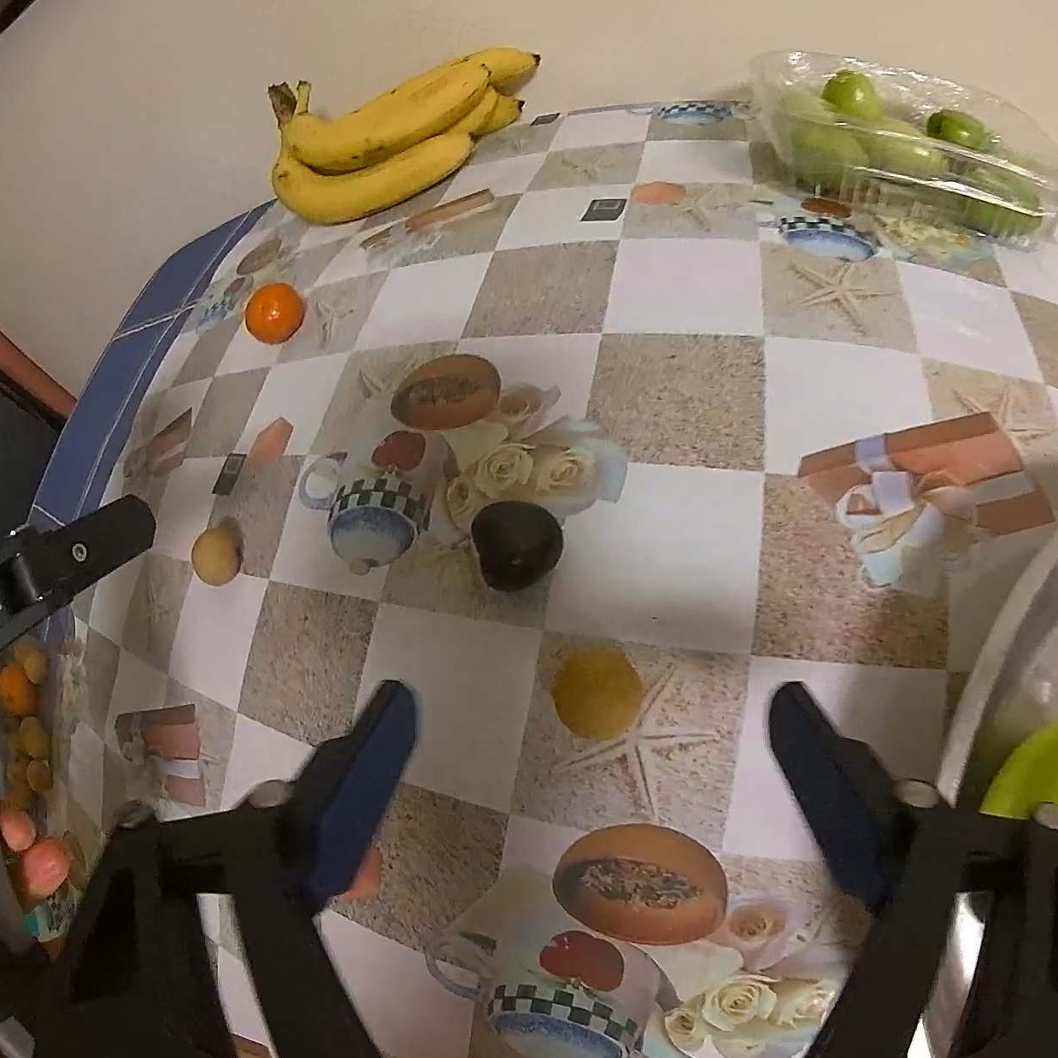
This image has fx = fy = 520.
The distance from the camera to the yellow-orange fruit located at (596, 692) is 13.8 cm.
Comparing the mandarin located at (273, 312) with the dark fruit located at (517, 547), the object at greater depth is the mandarin.
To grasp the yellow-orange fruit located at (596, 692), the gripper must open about 2.5 cm.
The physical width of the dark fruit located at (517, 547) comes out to 2.8 cm.
